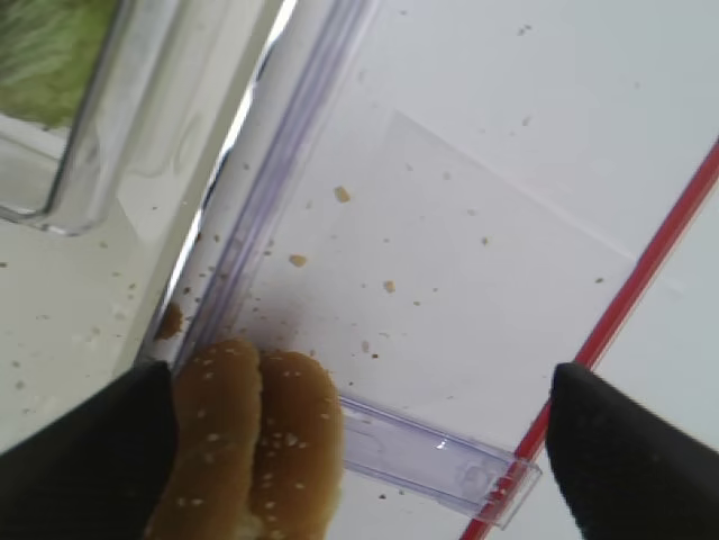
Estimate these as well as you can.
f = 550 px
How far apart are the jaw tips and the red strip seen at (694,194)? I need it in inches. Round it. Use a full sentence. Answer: The red strip seen at (694,194) is located 8 inches from the end effector's fingertips.
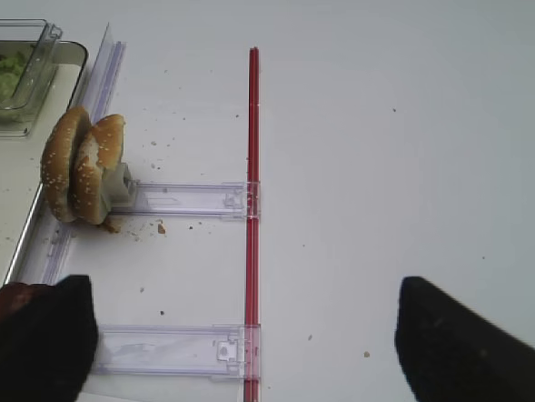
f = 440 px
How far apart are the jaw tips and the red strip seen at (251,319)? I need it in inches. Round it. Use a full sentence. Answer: The red strip seen at (251,319) is located 9 inches from the end effector's fingertips.
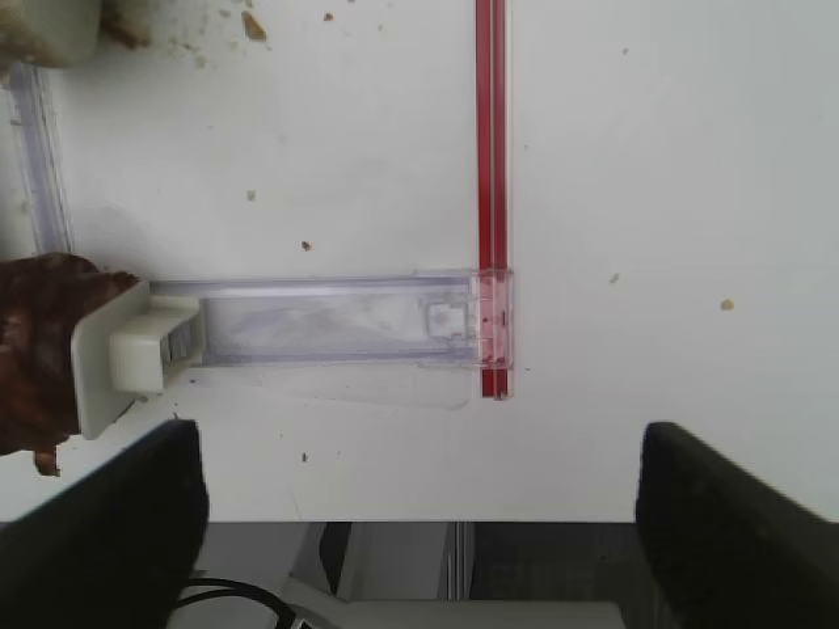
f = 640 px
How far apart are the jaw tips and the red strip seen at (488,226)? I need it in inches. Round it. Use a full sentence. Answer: The red strip seen at (488,226) is located 5 inches from the end effector's fingertips.
